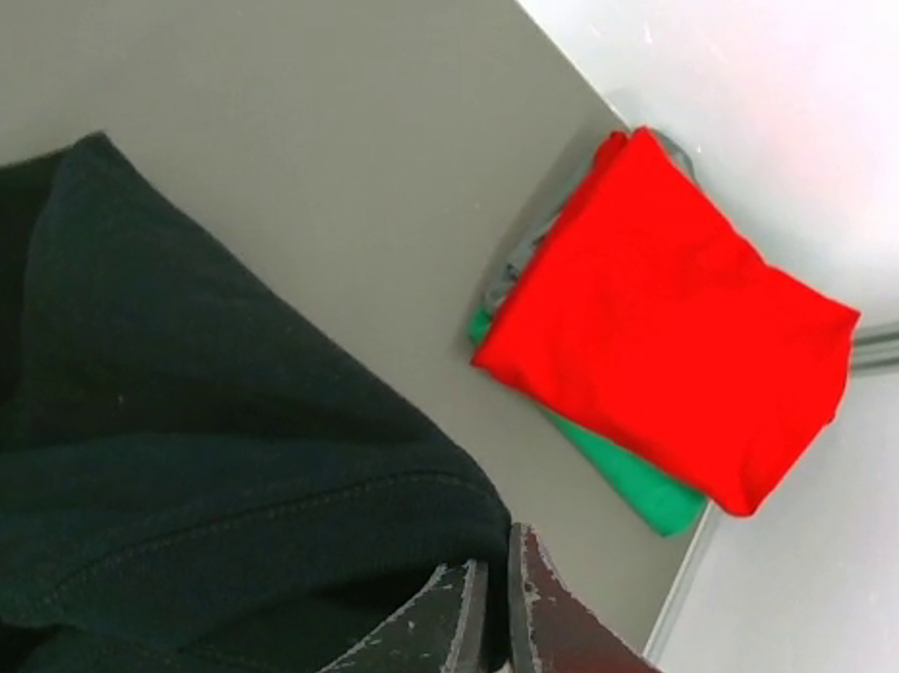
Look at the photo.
The black t-shirt near (134, 409) should sit in the middle of the final image. Adding canvas is not allowed, only trimming: which side, left or right?
Right.
Suppose the black t-shirt near (134, 409) gets flicked horizontally so it crosses the whole picture before leaving. Does it go left or right?
Right.
